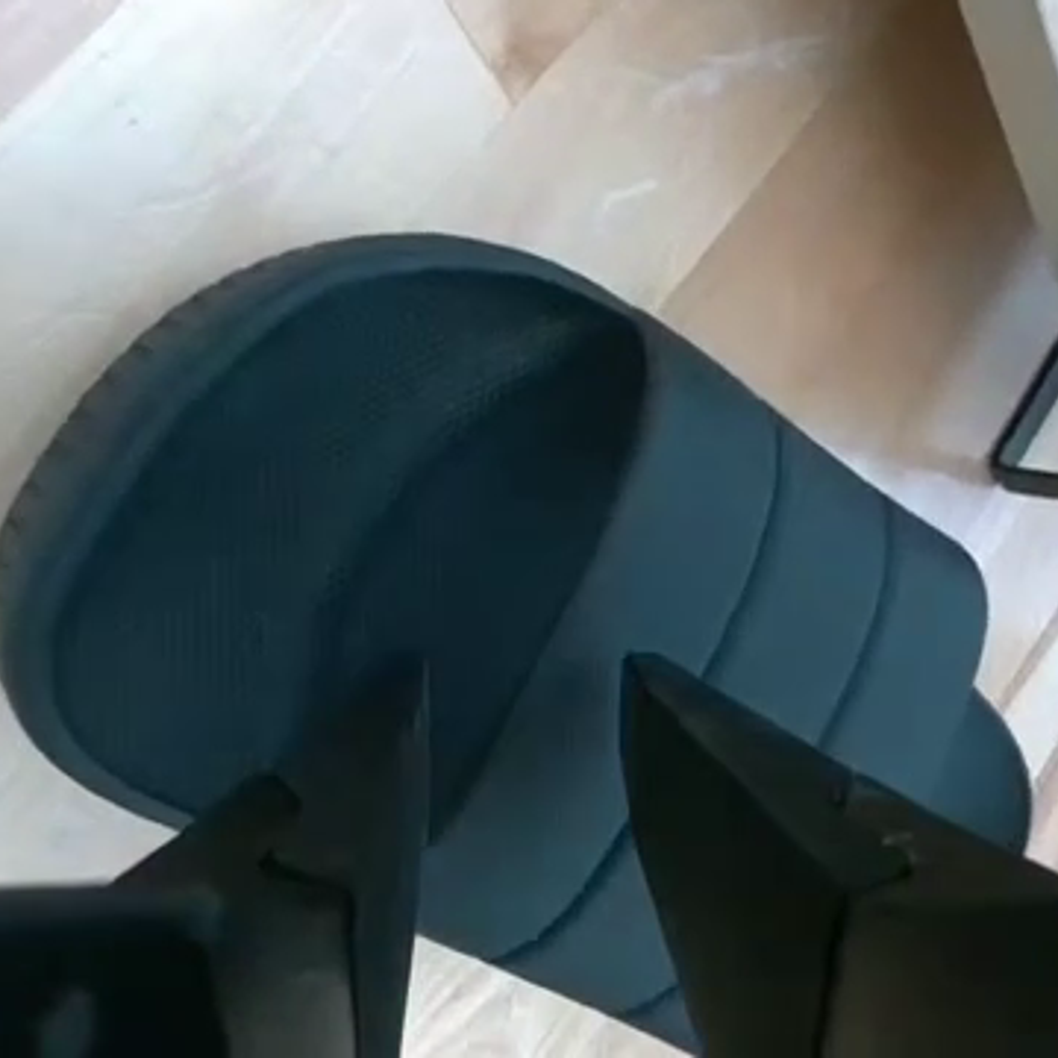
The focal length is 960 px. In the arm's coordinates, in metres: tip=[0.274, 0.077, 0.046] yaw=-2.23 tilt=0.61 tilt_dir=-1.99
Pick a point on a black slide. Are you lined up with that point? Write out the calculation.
Black slide: at (368, 415)
Spot straight below the gripper: (523, 696)
Error right in the image ≈ -0.010 m
Error up in the image ≈ 0.032 m
Image right, in the arm's axes = (cos(yaw), sin(yaw)) = (cos(-2.23), sin(-2.23)) = (-0.612, -0.790)
Image up, in the arm's axes = (-sin(yaw), cos(yaw)) = (0.790, -0.612)
Move = error right × image right + error up × image up = -0.010 × (-0.612, -0.790) + 0.032 × (0.790, -0.612) = (0.031, -0.012) m
Target = tip + move = (0.274, 0.077) + (0.031, -0.012) = (0.305, 0.065) m
Distance to move = √(0.031² + (-0.012)²) = 0.033 m
Lined up (within 0.02 m)? 0.033 ≥ 0.02, so no
